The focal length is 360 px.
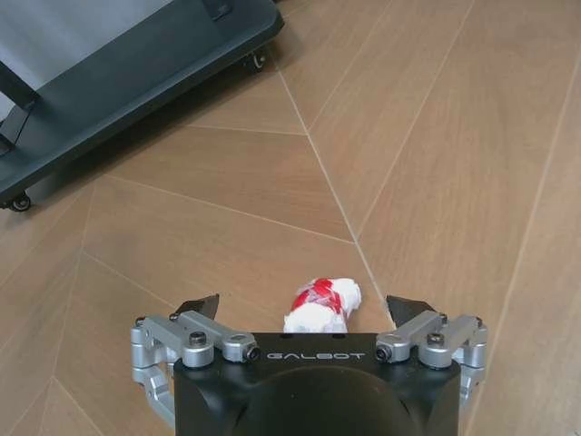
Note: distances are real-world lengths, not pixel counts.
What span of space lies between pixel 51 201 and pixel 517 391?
2.694 feet

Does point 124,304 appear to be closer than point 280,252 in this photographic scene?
No

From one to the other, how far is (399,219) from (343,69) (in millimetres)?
311

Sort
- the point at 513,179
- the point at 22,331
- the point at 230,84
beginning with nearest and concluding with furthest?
1. the point at 513,179
2. the point at 22,331
3. the point at 230,84

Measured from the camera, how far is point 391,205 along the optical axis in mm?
383

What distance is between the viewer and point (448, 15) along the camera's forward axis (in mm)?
532

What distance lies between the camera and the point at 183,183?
1.865 feet

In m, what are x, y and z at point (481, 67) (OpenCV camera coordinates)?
(0.247, -0.194, 0.444)

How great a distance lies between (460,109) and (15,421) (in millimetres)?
654

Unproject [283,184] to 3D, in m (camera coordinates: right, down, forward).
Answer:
(-0.003, -0.048, 0.471)

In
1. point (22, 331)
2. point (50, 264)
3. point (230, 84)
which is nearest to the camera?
point (22, 331)

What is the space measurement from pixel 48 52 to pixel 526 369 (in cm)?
117.0

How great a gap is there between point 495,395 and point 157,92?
24.15 inches

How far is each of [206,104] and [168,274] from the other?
37.1 centimetres

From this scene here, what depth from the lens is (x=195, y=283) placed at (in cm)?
43.5

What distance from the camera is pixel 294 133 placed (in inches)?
20.62

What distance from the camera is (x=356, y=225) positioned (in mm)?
386

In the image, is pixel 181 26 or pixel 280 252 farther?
pixel 181 26

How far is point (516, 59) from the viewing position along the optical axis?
0.428m

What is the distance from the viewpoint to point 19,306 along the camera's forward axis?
1.845 feet

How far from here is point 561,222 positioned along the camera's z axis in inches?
12.07

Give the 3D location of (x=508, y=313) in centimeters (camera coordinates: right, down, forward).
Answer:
(18.1, 7.5, 28.5)

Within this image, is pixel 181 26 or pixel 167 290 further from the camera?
pixel 181 26
